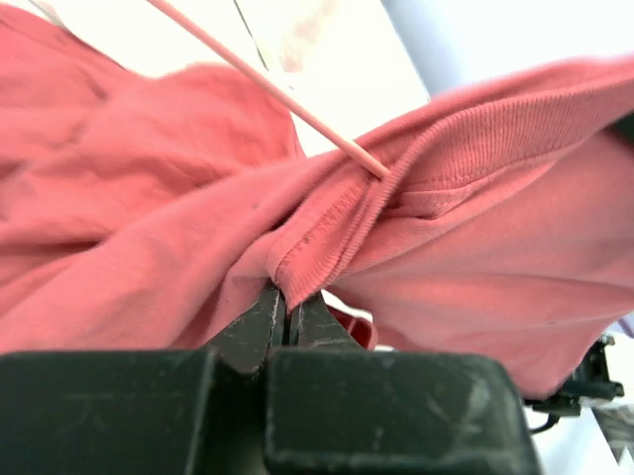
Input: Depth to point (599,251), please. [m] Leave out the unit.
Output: 0.177
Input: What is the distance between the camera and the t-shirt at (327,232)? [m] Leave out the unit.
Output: 0.123
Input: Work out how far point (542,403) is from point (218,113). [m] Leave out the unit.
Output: 0.405
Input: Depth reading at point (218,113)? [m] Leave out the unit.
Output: 0.317
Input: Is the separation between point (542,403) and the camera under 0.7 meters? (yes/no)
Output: Yes
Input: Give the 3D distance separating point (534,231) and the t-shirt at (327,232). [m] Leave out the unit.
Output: 0.092
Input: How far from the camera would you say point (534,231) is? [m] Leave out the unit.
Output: 0.157
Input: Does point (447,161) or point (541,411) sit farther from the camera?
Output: point (541,411)
